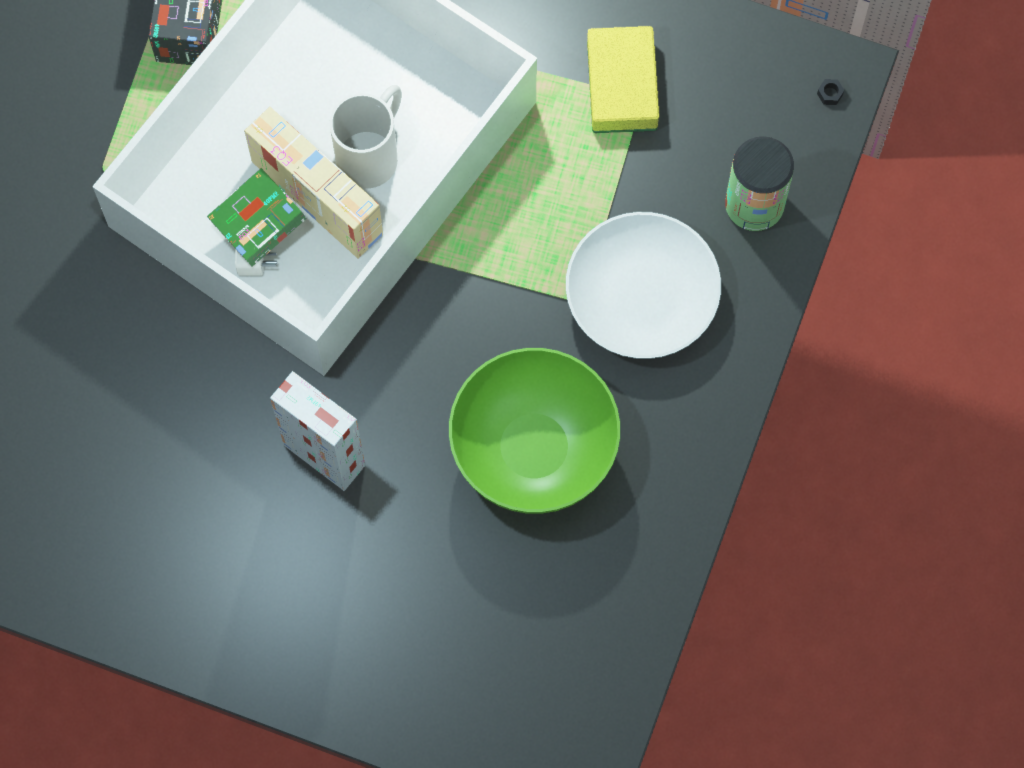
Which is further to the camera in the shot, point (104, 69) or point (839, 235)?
point (839, 235)

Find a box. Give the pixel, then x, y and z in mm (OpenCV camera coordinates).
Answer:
(314,182), at (-214, -218, 2963)

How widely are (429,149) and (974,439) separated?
1200 millimetres

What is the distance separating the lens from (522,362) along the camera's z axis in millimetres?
2957

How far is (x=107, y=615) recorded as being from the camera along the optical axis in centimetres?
291.8

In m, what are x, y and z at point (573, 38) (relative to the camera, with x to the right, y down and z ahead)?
(0.070, -0.394, 3.121)

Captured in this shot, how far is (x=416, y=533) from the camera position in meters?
2.945

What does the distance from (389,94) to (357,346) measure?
278 millimetres

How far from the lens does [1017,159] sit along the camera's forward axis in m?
4.070

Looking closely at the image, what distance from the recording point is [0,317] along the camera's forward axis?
118.91 inches

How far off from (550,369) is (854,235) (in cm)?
118.4

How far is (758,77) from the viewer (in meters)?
3.106

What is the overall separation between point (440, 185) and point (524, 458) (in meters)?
0.309

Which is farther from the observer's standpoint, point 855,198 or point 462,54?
point 855,198

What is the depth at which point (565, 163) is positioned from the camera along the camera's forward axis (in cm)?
307.2

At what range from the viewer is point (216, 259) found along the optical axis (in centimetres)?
303.4

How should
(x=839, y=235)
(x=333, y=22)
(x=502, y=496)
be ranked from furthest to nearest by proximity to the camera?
(x=839, y=235)
(x=333, y=22)
(x=502, y=496)

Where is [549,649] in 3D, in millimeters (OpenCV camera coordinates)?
(40, 282, 2906)
